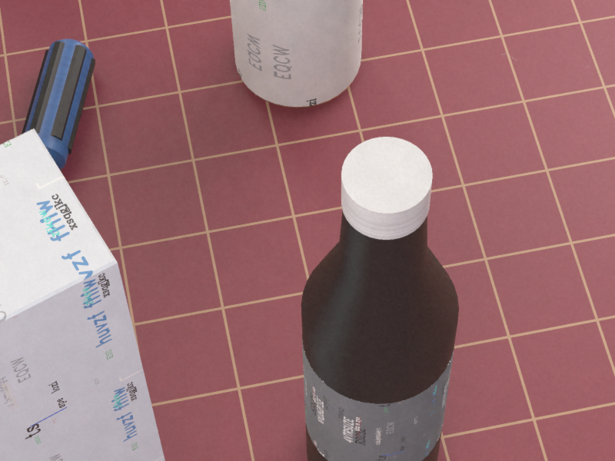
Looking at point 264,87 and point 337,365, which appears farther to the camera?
point 264,87

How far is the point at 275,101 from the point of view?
0.81 meters

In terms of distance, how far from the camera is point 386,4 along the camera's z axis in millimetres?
849

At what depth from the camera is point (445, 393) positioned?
64.0 centimetres

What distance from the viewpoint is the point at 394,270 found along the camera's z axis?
54.6 centimetres

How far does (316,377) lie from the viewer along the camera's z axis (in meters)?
0.61

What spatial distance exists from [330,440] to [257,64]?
0.726 feet

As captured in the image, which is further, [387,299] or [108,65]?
[108,65]

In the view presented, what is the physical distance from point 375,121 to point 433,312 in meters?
0.25

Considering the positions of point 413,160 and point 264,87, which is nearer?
point 413,160

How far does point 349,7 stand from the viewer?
0.76 m

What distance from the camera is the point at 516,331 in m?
0.75

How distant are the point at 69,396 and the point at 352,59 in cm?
35.8

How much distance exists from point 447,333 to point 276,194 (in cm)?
21.8

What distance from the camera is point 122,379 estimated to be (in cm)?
49.6

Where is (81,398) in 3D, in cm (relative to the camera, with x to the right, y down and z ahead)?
(-7.0, 5.2, 49.1)

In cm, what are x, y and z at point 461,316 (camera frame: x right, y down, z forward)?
(7.3, 4.1, 75.2)
